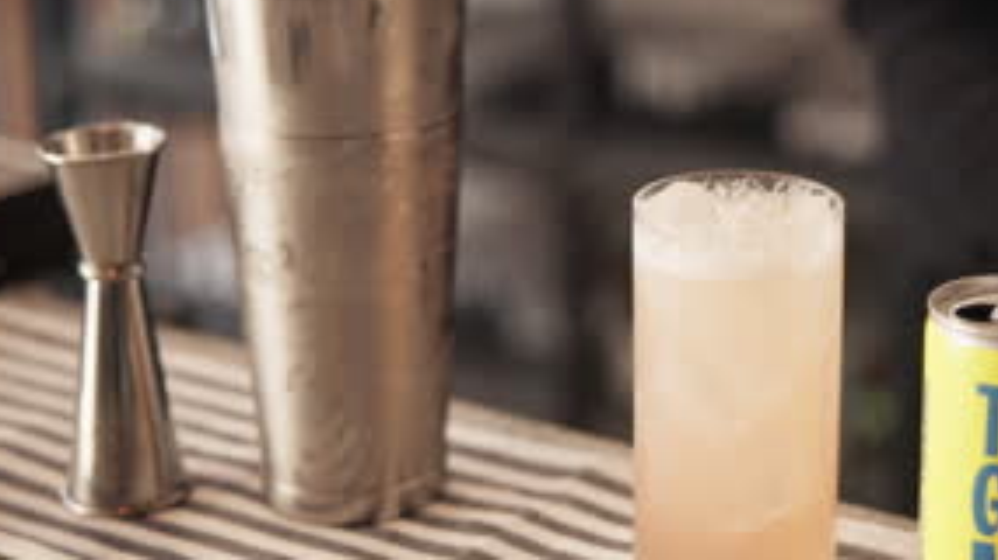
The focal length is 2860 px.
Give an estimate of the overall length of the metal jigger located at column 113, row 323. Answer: 121 millimeters.
